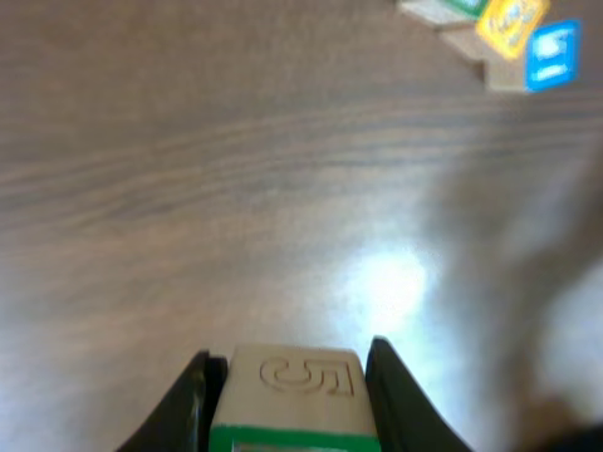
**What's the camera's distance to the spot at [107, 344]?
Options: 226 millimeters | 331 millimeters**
226 millimeters

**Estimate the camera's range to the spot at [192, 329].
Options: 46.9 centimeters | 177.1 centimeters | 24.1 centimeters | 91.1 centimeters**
24.1 centimeters

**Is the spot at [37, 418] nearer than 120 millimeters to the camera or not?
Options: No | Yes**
No

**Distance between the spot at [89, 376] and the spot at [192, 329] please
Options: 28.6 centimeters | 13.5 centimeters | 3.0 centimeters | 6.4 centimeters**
6.4 centimeters

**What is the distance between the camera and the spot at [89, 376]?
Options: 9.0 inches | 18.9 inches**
9.0 inches

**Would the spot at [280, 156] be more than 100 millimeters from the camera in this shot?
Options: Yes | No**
Yes

